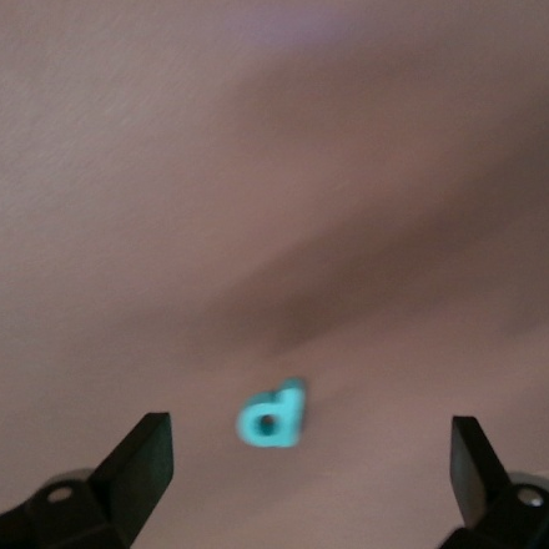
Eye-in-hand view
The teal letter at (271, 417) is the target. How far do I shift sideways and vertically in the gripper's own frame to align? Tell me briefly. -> Shift 2.3 cm left and 2.1 cm down.
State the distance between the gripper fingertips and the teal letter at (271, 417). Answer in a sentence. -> From the end effector fingertips to the teal letter at (271, 417) it is 6.0 cm.
